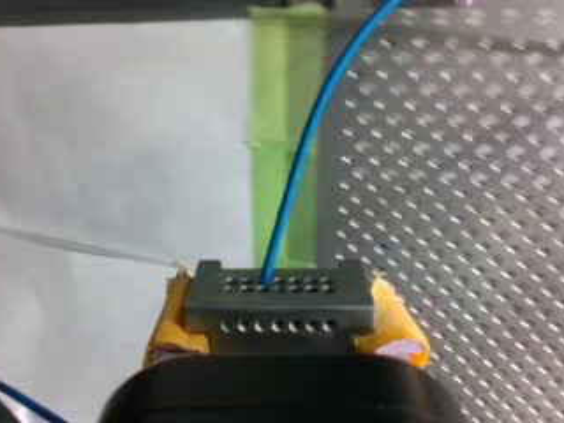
Seen from the camera, which is farther off, the spot at pixel x=443, y=25 or the spot at pixel x=245, y=117?
Answer:
The spot at pixel x=245, y=117
How far away from the viewer does the perforated table located at x=510, y=219 sit, in cm?
Answer:
37cm
Quick one: how much further out is the spot at pixel x=520, y=358 than the spot at pixel x=429, y=50, in cm?
Answer:
6cm
Which of the two, the spot at pixel x=23, y=390 or the spot at pixel x=526, y=122, is further from the camera?
Answer:
The spot at pixel x=23, y=390
Find the real distance, not the image one, between the spot at pixel x=443, y=25 and the perforated table located at x=510, y=219. Give it in cm.
Answer:
14cm
Compute the depth of the spot at pixel x=90, y=348 in camera coordinates. Give it in cm.
Answer:
54cm
Could you tell me how far apart the spot at pixel x=526, y=122 and the spot at pixel x=90, y=348 really are, in cm?
Answer:
45cm
